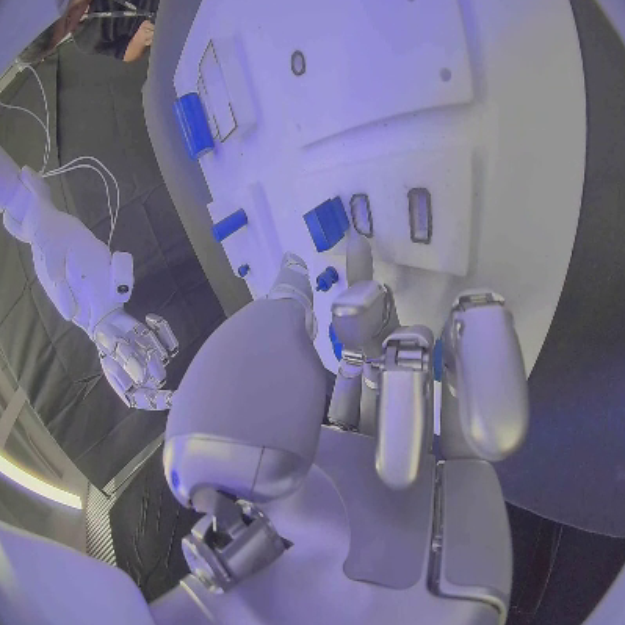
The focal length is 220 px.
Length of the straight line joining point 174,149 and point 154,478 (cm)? 119.6 cm
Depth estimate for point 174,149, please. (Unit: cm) 33.2 cm
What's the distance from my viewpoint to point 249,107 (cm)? 13.9 cm
